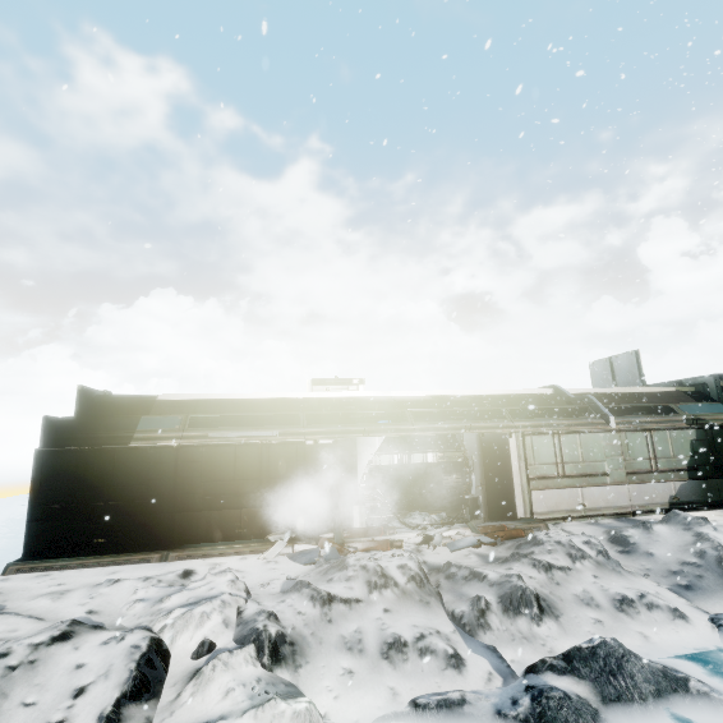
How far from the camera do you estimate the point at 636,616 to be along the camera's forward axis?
7933mm

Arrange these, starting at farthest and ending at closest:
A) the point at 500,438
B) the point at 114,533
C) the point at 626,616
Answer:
the point at 500,438
the point at 114,533
the point at 626,616

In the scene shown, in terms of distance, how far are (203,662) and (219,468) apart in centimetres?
600

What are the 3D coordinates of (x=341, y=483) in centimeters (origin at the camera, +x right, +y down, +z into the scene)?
(-60, 363, 1198)

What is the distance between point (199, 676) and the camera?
18.4ft

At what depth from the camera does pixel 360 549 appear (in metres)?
10.5

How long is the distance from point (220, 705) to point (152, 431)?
8427 mm

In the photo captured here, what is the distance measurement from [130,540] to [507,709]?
9.68 metres

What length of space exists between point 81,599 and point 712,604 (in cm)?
1270

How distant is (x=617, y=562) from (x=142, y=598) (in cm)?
1062

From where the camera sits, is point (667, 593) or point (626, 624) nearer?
point (626, 624)

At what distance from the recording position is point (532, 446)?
13.6 m

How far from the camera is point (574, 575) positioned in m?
8.96

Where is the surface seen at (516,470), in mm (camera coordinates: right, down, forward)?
(5057, 3631, 13467)

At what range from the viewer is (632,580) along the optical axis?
9.30 meters

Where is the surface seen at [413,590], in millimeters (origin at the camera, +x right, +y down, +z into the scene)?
(1017, 4589, 8133)

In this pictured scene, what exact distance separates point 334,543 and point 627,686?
658 cm

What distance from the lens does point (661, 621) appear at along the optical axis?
785 centimetres

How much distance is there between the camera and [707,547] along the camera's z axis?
397 inches

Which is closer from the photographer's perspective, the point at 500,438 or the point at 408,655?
the point at 408,655

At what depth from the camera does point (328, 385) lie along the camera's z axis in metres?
18.5

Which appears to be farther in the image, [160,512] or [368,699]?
[160,512]

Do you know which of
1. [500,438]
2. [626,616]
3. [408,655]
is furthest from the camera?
[500,438]
